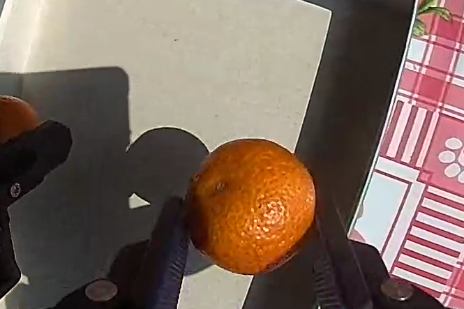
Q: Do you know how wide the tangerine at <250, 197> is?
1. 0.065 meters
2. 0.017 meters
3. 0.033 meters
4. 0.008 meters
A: 3. 0.033 meters
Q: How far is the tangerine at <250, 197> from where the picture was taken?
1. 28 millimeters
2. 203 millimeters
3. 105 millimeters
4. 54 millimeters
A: 3. 105 millimeters
